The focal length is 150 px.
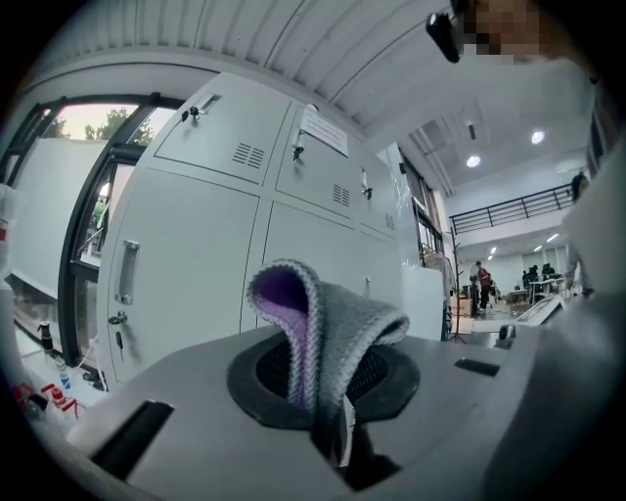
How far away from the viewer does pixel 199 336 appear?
19.6 centimetres

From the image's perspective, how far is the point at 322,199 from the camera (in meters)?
0.404

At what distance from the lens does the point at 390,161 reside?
1.960 metres

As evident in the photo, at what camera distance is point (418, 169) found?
3900 mm

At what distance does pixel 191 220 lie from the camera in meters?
0.222

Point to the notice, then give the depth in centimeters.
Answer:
[324, 130], 47.1 centimeters

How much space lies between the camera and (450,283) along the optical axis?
1.892 metres

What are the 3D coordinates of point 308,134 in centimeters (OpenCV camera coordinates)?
(-2.6, -38.2, 42.1)

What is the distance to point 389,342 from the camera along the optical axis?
0.068 m

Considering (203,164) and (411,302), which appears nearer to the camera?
(203,164)

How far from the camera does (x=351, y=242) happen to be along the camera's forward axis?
0.442m

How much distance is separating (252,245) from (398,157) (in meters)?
3.090

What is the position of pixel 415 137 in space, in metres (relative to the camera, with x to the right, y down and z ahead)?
(2.659, -2.995, 2.959)

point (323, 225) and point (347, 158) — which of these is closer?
point (323, 225)

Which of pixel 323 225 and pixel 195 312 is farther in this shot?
pixel 323 225

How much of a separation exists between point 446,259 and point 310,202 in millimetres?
2756

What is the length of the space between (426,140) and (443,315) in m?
4.401

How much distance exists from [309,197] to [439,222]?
6.032 m
